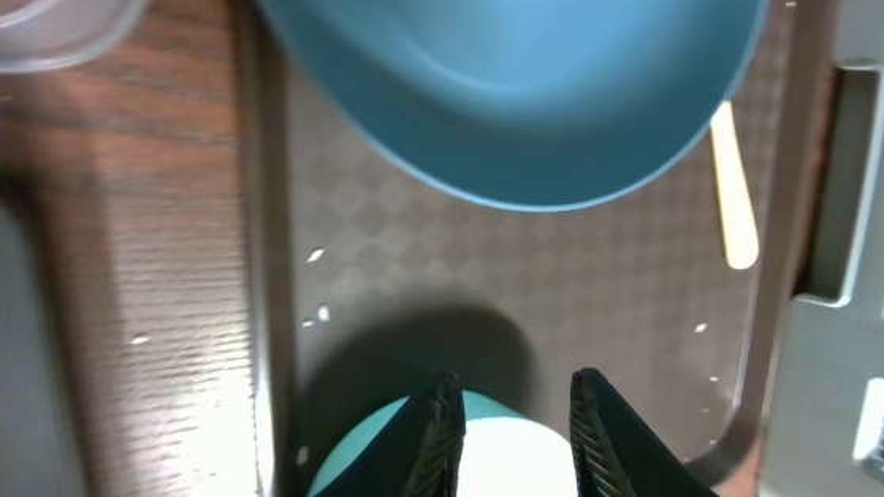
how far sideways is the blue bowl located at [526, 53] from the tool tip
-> 7 millimetres right.
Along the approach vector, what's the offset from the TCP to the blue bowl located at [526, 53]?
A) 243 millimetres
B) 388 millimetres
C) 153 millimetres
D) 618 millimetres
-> C) 153 millimetres
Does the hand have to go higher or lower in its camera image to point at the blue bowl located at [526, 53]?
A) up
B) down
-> A) up
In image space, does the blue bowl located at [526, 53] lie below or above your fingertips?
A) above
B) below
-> A) above
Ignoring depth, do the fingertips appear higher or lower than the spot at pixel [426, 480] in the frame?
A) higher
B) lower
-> A) higher
